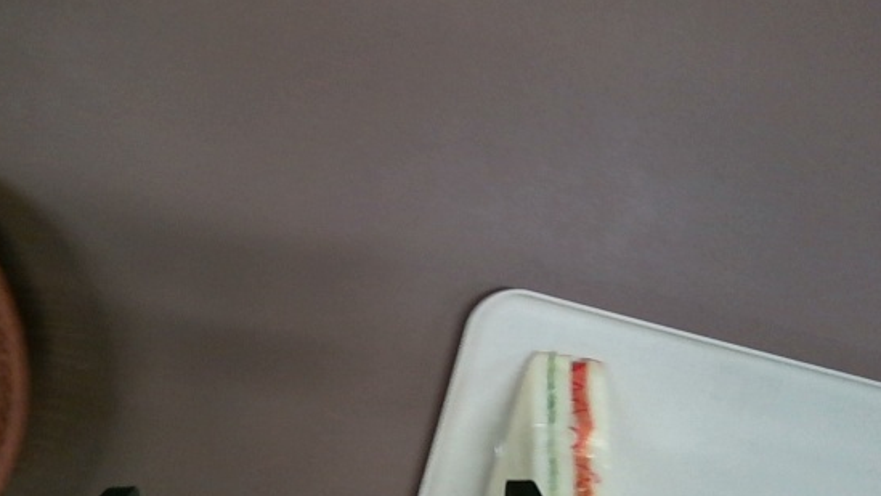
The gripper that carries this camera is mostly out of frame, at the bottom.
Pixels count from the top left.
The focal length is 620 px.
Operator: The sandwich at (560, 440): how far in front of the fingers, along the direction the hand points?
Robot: That'd be 24.3 cm.
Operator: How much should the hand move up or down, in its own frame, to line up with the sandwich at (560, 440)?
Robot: Move the gripper 9.7 cm down.
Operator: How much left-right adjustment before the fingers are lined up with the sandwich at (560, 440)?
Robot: 11.5 cm right or so.
